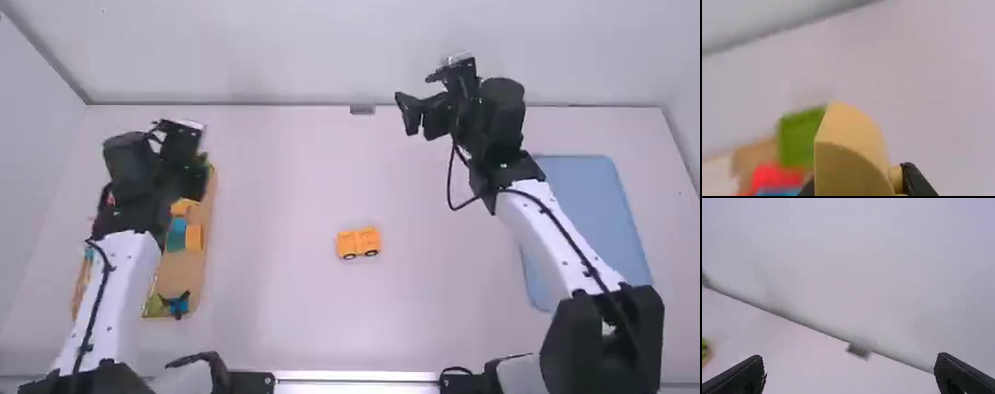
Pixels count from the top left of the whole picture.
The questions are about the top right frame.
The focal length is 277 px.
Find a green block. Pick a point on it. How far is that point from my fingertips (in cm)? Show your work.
Where the fingertips would meet: pixel (866, 180), depth ≈ 9.5 cm
Green block: pixel (799, 139), depth ≈ 33.2 cm
Ahead = object depth − fingertip depth = 33.2 − 9.5 = 23.7 cm
Right of the fingertips ≈ -8.0 cm
Down from the fingertips ≈ 3.8 cm
Straight-line distance = √(ahead² + right² + down²) = √(23.7² + (-8.0)² + 3.8²) = 25.3 cm
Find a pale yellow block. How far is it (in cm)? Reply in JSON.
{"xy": [855, 191], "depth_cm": 6.9}
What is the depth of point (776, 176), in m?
0.344
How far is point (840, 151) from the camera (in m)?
0.068
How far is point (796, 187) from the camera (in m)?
0.332
